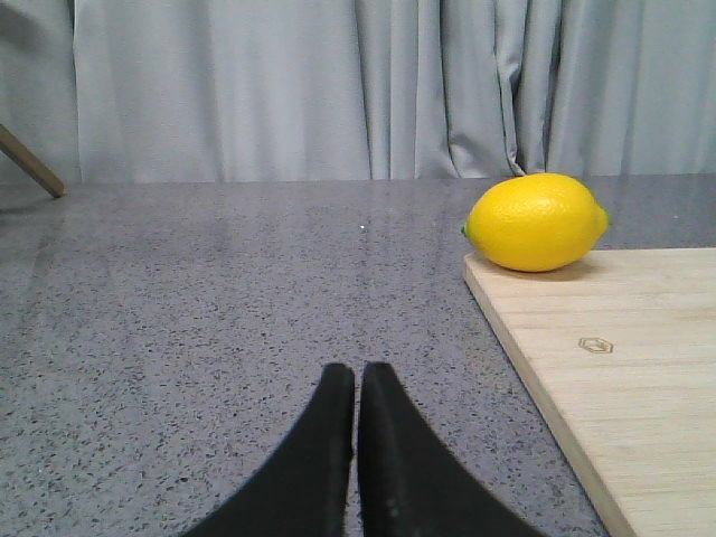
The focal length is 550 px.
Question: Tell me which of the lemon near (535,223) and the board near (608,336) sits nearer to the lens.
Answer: board

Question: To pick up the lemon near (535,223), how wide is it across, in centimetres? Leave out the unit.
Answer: 7.3

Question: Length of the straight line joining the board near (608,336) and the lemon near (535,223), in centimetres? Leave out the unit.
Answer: 8.3

